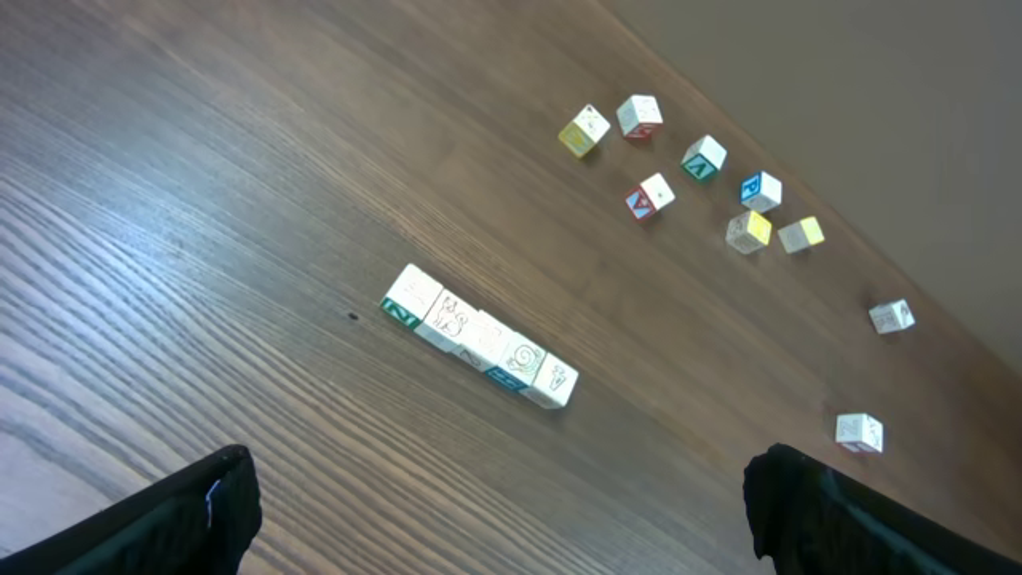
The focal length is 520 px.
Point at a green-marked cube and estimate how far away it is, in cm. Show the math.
Pixel: (409, 297)
Opposite edges: (396, 319), (426, 275)
Size in pixels = √((426 − 396)² + (319 − 275)²) = 53 px
Real size ≈ 3.7 cm
Distance from the camera = focal length × real size / size in pixels = 520 × 3.7 / 53 = 36.3 cm
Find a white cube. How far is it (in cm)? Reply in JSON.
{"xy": [859, 430], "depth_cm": 51.5}
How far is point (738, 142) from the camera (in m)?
0.605
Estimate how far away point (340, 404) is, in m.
0.340
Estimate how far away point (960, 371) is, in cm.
66.7
